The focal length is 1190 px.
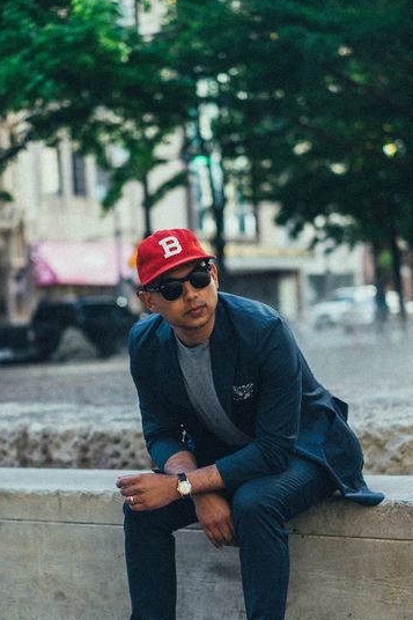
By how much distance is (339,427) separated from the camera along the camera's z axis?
3.88 m

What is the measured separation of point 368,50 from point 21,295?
2806 centimetres

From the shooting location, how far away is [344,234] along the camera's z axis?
78.9 ft

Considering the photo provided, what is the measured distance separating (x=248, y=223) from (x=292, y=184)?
3759 centimetres

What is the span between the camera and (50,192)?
141 feet

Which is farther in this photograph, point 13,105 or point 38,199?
point 38,199

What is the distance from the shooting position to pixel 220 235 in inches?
917

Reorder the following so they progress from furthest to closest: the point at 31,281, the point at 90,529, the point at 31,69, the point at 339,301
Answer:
the point at 339,301, the point at 31,281, the point at 31,69, the point at 90,529

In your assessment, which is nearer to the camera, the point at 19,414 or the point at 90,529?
the point at 90,529

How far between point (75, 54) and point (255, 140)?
4.94m

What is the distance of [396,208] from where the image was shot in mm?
21363

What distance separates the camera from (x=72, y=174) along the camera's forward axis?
4385 centimetres

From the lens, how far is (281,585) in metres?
3.59

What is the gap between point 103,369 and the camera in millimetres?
20601

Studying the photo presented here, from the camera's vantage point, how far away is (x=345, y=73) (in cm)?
1700

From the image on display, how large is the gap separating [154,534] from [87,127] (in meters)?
15.9

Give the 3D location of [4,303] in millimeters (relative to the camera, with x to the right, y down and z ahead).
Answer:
(-6970, -219, 40915)

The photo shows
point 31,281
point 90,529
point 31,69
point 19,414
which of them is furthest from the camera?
point 31,281

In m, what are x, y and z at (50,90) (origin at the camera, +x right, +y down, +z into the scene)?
(-1.83, -2.57, 14.02)

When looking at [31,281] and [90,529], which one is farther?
[31,281]

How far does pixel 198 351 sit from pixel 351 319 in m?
44.0

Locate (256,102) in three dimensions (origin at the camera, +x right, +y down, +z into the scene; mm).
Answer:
(717, -2995, 17271)

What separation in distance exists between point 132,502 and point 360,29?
37.5ft
